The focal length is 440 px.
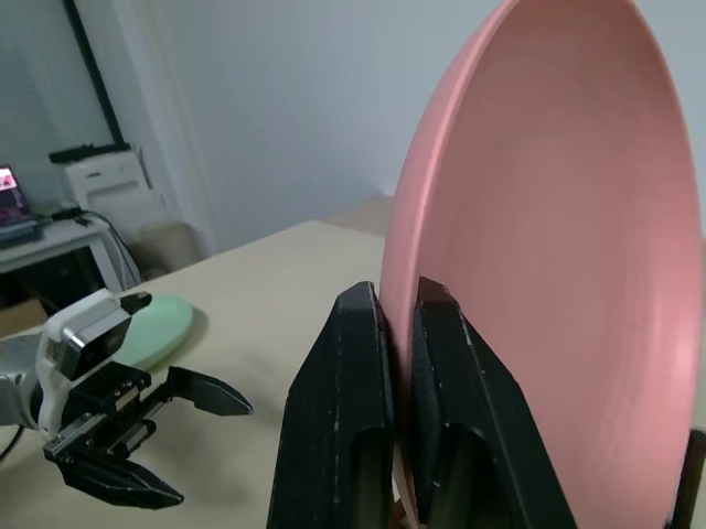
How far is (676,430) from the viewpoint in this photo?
0.17 metres

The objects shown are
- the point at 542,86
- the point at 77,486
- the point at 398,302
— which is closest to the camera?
the point at 398,302

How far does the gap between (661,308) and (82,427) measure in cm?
32.4

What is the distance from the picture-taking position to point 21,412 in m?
0.29

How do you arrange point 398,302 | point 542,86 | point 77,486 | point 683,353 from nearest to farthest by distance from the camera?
point 398,302
point 542,86
point 683,353
point 77,486

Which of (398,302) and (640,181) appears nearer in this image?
(398,302)

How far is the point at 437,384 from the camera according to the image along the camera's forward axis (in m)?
0.06

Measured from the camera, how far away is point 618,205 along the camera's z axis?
176 mm

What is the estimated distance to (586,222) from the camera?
0.547 ft

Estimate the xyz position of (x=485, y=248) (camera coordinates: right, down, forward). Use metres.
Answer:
(0.041, -0.005, 0.128)

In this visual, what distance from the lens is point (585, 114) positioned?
0.15 m

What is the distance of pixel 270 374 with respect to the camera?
44.7 cm

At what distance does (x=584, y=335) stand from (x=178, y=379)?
0.891 feet

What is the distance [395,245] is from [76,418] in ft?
0.96

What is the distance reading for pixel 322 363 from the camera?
0.07m

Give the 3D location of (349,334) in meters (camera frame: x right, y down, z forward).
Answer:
(0.000, 0.011, 0.070)

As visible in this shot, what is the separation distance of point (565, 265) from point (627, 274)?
4.4 centimetres

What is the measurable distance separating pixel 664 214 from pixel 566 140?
69 millimetres

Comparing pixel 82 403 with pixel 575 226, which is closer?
pixel 575 226

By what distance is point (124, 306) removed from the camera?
0.942ft

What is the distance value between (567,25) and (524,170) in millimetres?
42

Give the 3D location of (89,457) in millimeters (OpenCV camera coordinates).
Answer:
(-153, 115, 256)

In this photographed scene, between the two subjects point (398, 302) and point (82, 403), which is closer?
point (398, 302)
